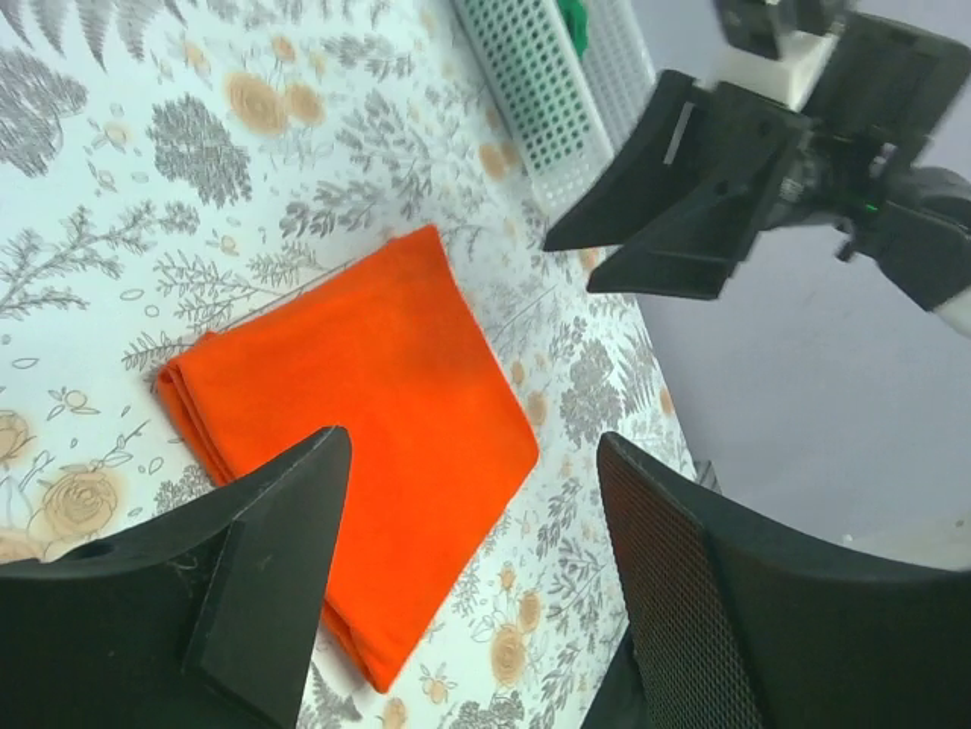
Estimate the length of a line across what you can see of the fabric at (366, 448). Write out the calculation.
Real size ≈ 19.7 cm
Endpoints: (292, 302), (442, 598)
Size in pixels = √((442 - 292)² + (598 - 302)²) = 332 px
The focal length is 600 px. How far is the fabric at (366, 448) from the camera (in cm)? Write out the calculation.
Depth = focal length · real size / size in pixels = 600 · 19.7 / 332 = 35.6 cm
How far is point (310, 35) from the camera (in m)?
0.42
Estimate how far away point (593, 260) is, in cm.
72.1
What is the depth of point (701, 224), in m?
0.32
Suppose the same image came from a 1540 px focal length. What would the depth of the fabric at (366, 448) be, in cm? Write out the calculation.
Depth = focal length · real size / size in pixels = 1540 · 19.7 / 332 = 91.4 cm
